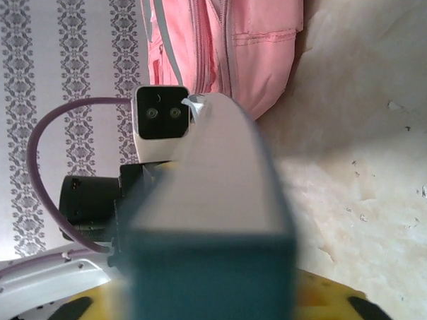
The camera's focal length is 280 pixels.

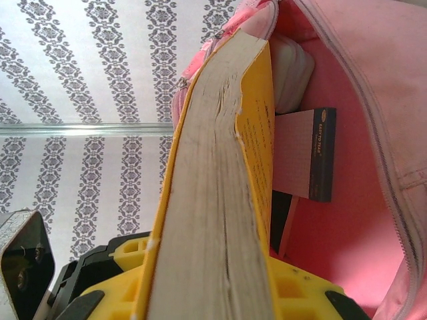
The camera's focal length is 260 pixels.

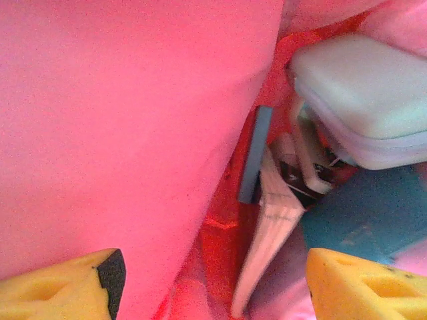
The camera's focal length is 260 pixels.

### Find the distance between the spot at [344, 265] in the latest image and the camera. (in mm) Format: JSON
{"answer_mm": 77}

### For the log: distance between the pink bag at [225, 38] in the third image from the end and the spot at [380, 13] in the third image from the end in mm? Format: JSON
{"answer_mm": 117}

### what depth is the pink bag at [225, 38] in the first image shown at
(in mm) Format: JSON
{"answer_mm": 240}

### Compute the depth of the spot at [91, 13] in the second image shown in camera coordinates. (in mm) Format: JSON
{"answer_mm": 591}

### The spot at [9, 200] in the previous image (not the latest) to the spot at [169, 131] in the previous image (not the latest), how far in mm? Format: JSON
{"answer_mm": 569}

